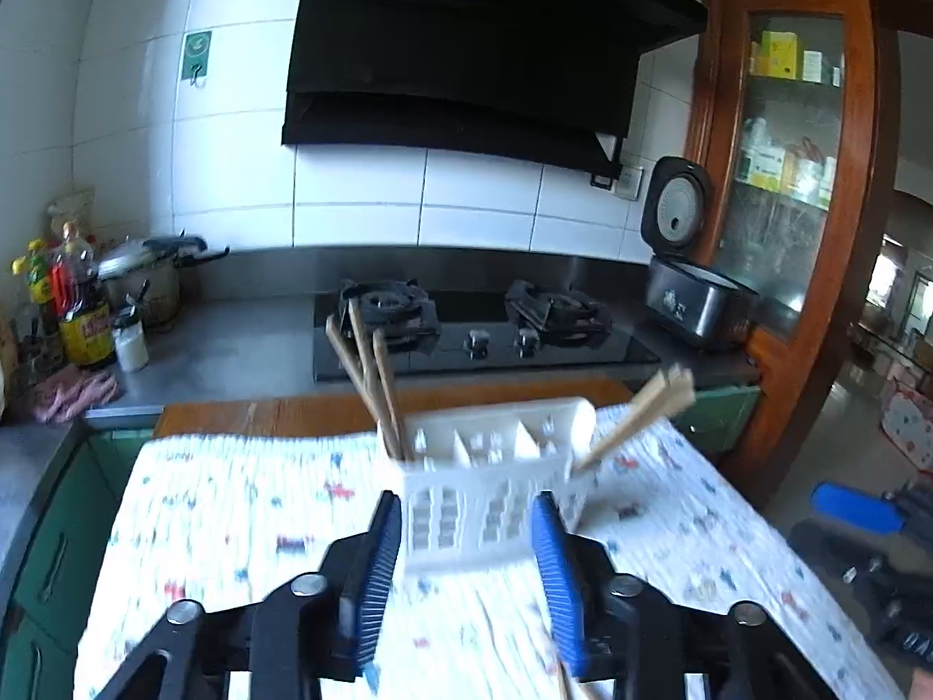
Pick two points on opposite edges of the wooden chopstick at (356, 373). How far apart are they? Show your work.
Real span ≈ 11.2 cm
Edges: (328, 318), (399, 459)
Span in the image = √((399 − 328)² + (459 − 318)²) = 158 px
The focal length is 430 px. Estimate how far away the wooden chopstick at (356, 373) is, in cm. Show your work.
Distance from the camera = focal length × real span / span in the image = 430 × 11.2 / 158 = 30.5 cm
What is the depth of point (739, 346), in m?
1.054
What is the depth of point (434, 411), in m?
0.628
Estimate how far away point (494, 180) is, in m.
1.047
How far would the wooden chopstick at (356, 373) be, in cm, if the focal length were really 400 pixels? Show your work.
Distance from the camera = focal length × real span / span in the image = 400 × 11.2 / 158 = 28.4 cm
